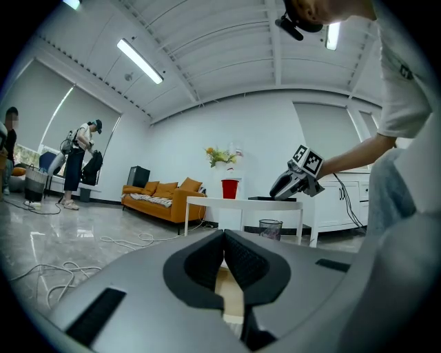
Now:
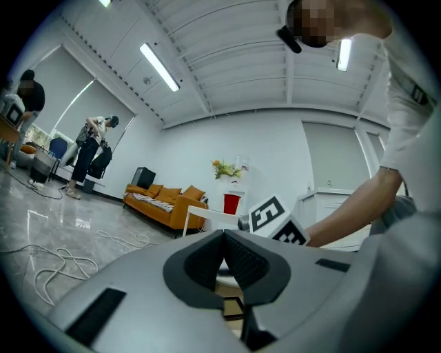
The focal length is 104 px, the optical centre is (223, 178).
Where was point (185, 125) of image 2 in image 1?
[173, 117]
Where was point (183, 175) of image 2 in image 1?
[178, 168]
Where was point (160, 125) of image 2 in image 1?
[147, 120]
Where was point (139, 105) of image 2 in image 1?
[123, 103]
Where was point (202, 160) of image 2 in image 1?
[195, 150]
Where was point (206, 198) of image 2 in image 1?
[204, 188]
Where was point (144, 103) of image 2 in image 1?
[128, 101]
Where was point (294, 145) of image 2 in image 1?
[287, 126]
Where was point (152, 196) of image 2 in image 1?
[150, 193]
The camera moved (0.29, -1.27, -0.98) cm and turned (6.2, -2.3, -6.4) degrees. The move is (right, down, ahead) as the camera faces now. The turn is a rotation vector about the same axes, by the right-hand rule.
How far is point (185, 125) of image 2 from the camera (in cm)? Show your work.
Match in image 1: (173, 117)
Lens distortion: too large to triangulate
Estimated depth: about 293.0 cm
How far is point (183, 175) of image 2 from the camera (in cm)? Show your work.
Match in image 1: (178, 168)
Lens distortion: small
With the camera's turn undone = (178, 168) rotated by (-6.2, 2.3, 6.4) degrees = (184, 175)
Parallax in x = 184 - 183 = 1 px, too small to triangulate
Estimated depth: about 217.2 cm
